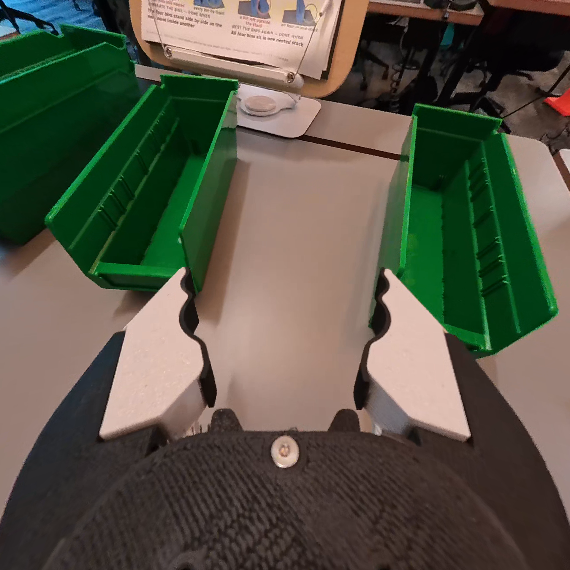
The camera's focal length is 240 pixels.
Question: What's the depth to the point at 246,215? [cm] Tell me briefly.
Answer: 33.6 centimetres, roughly.

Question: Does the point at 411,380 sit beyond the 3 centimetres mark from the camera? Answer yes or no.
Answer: Yes

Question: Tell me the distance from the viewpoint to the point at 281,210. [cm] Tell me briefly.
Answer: 34.4 centimetres or so.

